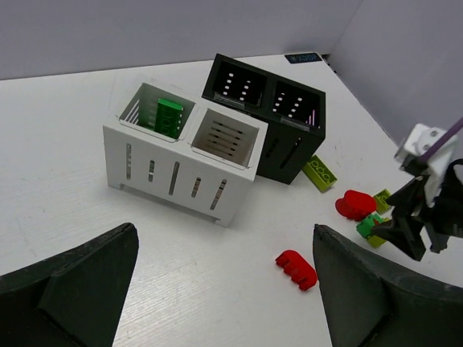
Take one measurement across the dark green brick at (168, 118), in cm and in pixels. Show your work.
Real size ≈ 3.4 cm
Endpoints: (156, 115), (180, 121)
Size in the image = sqrt((180 - 156)^2 + (121 - 115)^2) = 25 px
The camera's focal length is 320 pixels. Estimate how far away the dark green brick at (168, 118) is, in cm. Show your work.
Distance = focal length * real size / size in the image = 320 * 3.4 / 25 = 43.5 cm
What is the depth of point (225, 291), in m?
0.435
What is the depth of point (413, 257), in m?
0.413
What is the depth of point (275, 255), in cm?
48.5
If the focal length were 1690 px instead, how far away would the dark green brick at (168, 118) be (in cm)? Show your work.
Distance = focal length * real size / size in the image = 1690 * 3.4 / 25 = 229.8 cm
